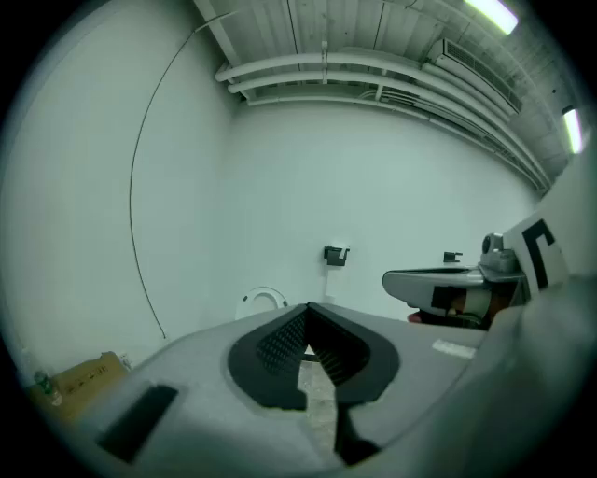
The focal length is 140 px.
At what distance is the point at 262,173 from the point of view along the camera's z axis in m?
1.128

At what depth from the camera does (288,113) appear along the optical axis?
110.8 cm

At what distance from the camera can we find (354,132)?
41.11 inches

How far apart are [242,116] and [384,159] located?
149.2 centimetres

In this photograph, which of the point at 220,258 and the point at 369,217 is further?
the point at 220,258

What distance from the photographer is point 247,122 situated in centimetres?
115.1

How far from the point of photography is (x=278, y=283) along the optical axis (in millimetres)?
1109

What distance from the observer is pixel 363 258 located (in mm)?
1036

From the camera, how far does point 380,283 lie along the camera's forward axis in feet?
3.337

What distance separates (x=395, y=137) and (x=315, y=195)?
3.190 ft

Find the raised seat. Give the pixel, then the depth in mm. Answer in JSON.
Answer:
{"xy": [262, 302], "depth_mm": 828}

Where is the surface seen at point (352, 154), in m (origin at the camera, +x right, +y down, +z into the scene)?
(0.431, -0.703, 1.046)

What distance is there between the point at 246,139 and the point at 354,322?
157.0 centimetres

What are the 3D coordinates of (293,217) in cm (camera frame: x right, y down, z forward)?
(-5.9, -16.4, 109.7)

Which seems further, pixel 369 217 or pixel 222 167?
pixel 222 167

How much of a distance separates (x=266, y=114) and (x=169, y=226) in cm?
134.5

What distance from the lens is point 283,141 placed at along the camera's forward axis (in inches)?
43.68
